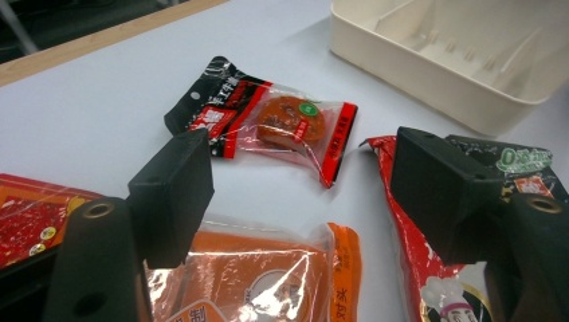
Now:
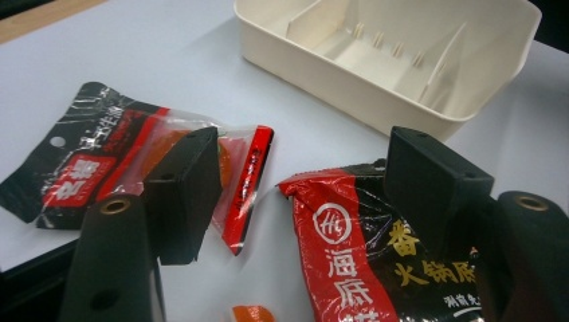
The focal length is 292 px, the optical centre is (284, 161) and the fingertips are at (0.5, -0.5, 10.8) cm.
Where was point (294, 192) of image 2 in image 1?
[381, 144]
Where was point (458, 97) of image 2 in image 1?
[529, 93]
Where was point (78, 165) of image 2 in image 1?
[208, 113]
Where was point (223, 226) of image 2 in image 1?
[320, 165]
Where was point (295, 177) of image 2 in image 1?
[380, 137]
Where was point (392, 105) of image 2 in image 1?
[466, 90]
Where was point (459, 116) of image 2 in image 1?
[531, 99]
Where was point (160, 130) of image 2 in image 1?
[268, 96]
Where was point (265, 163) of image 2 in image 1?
[351, 129]
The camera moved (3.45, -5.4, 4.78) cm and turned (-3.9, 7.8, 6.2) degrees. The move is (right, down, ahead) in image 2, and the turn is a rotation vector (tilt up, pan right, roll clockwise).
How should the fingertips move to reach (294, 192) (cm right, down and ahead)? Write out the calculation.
Match in image 1: (381, 144)
Lens distortion: small
Without the rotation = (381, 144) rotated by (3.9, -7.8, -6.2) degrees = (336, 117)
Disparity in y = 117 - 192 = -75 px
Pixels from centre = 117 - 161 = -44 px
Depth = (focal length * move down - pixels from centre * move ahead) / disparity = (292 * (-5.4) - (-44) * 4.78) / (-75) = (-1576.8 - (-210.32)) / (-75) = -1366.48 / (-75) = 18.2 cm
Right of the camera = (x - centre x) * depth / focal length = (294 - 284) * 18.2 / 292 = 0.6 cm
Down from the camera = (y - centre y) * depth / focal length = (192 - 161) * 18.2 / 292 = 1.9 cm
Offset = (right, down, depth) - fingertips = (0.6, 1.9, 18.2) - (0.5, -0.5, 10.8) = (0.1, 2.4, 7.4) cm
Between the fingers? no
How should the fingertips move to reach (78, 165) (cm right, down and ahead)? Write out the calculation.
Match in image 1: (208, 113)
Lens distortion: small
Without the rotation = (208, 113) rotated by (3.9, -7.8, -6.2) degrees = (156, 101)
Disparity in x = 156 - 78 = 78 px
Pixels from centre = 156 - 284 = -128 px
Depth = (focal length * move right - pixels from centre * move ahead) / disparity = (292 * 3.45 - (-128) * 4.78) / 78 = (1007.4 - (-611.84)) / 78 = 1619.24 / 78 = 20.8 cm
Right of the camera = (x - centre x) * depth / focal length = (78 - 284) * 20.8 / 292 = -14.7 cm
Down from the camera = (y - centre y) * depth / focal length = (165 - 161) * 20.8 / 292 = 0.3 cm
Offset = (right, down, depth) - fingertips = (-14.7, 0.3, 20.8) - (0.5, -0.5, 10.8) = (-15.2, 0.8, 10.0) cm
Between the fingers? no
